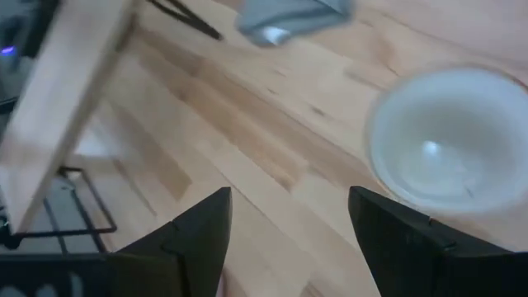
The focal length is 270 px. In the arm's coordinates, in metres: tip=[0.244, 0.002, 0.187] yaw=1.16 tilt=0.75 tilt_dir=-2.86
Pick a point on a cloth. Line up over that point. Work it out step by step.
Cloth: at (274, 20)
Spot straight below the gripper: (375, 199)
Gap right in the image: about -0.112 m
Gap up in the image: about 0.247 m
Image right, in the arm's axes = (cos(yaw), sin(yaw)) = (cos(1.16), sin(1.16)) = (0.399, 0.917)
Image up, in the arm's axes = (-sin(yaw), cos(yaw)) = (-0.917, 0.399)
Move = gap right * image right + gap up * image up = -0.112 * (0.399, 0.917) + 0.247 * (-0.917, 0.399) = (-0.271, -0.004) m
New position = tip + move = (0.244, 0.002) + (-0.271, -0.004) = (-0.027, -0.002) m
Length of the move = sqrt((-0.271)^2 + (-0.004)^2) = 0.271 m
Lined up to begin with (within 0.02 m)? 0.271 >= 0.02, so no
